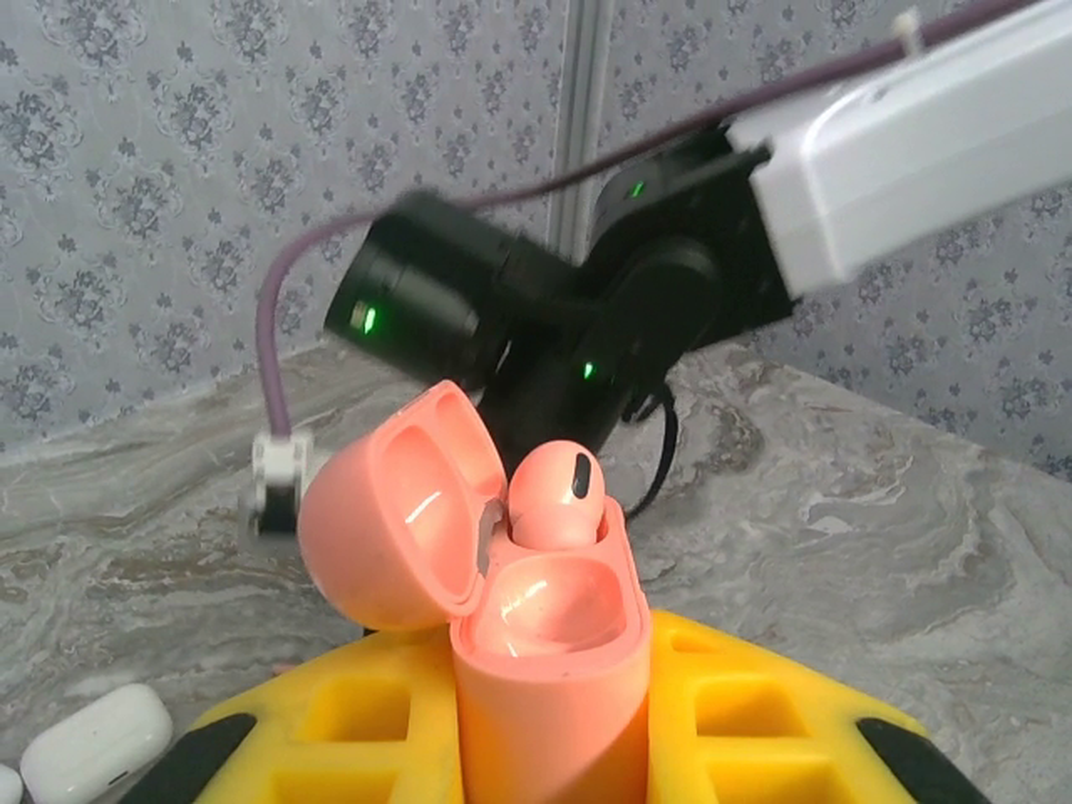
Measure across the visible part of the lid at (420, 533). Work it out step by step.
Real span ≈ 2.1 cm
Edge pixels: (357, 441), (473, 609)
Span in pixels = √((473 − 357)² + (609 − 441)²) = 204 px
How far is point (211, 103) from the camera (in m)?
0.542
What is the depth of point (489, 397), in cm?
27.2
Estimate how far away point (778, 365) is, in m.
0.739
